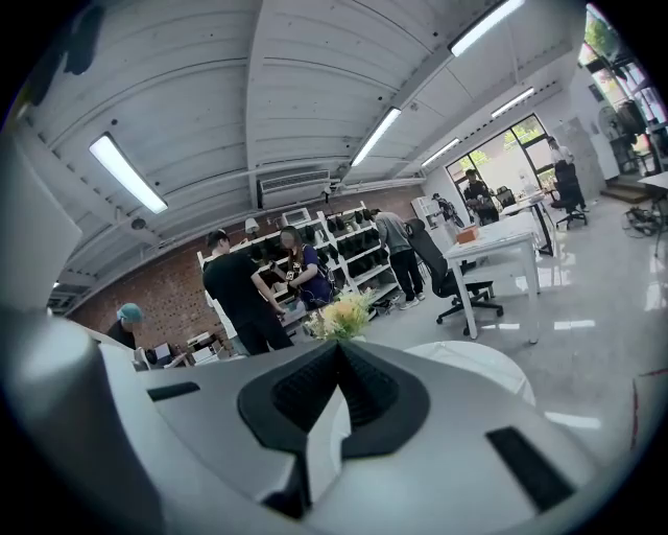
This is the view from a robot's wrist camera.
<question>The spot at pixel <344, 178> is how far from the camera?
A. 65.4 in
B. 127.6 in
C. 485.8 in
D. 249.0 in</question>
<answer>B</answer>
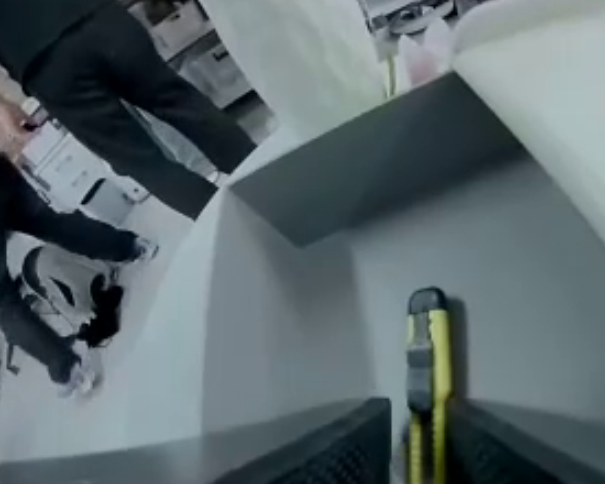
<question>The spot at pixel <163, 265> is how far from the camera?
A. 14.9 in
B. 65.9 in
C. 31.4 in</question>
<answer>B</answer>
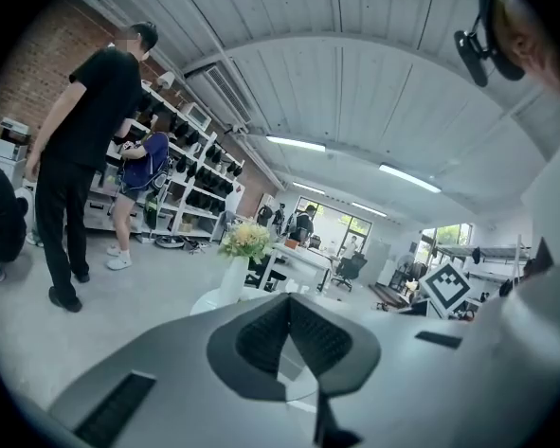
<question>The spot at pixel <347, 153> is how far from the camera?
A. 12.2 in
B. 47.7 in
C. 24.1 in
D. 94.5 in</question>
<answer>D</answer>
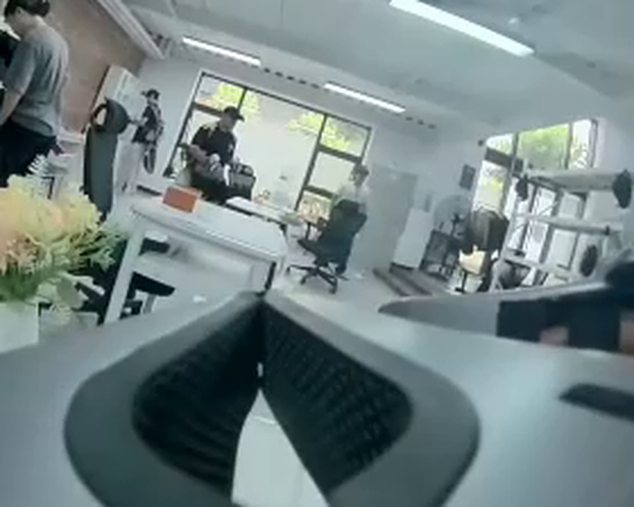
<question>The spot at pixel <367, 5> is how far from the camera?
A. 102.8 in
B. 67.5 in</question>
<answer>A</answer>
